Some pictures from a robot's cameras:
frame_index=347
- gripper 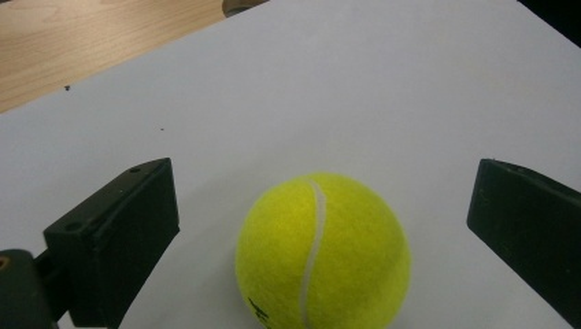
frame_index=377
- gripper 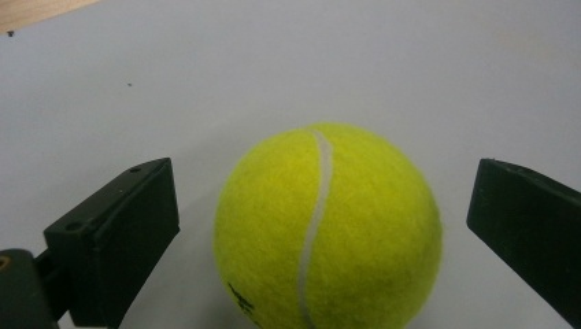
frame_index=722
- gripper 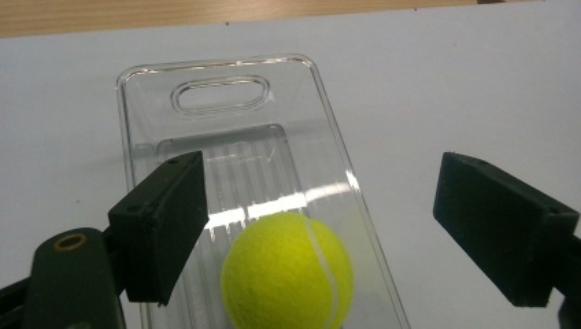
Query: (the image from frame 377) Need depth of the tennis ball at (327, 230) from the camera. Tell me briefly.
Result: The camera is 0.066 m from the tennis ball at (327, 230).
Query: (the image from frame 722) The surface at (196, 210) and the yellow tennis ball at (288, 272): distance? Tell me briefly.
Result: approx 0.061 m
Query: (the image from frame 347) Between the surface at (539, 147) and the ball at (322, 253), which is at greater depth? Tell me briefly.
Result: The surface at (539, 147) is further.
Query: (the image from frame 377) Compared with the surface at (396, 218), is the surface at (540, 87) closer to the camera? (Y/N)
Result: N.
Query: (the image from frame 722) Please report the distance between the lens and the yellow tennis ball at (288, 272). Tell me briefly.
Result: The yellow tennis ball at (288, 272) sits about 0.134 m away.
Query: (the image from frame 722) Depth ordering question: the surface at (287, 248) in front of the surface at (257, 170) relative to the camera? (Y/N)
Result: Y.
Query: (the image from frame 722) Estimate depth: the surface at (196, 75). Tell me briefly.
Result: Approximately 0.156 m.
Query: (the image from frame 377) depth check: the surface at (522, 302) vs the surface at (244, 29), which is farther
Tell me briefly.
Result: The surface at (244, 29) is the farther one.
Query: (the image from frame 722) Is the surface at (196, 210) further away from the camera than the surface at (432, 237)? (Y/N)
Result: N.
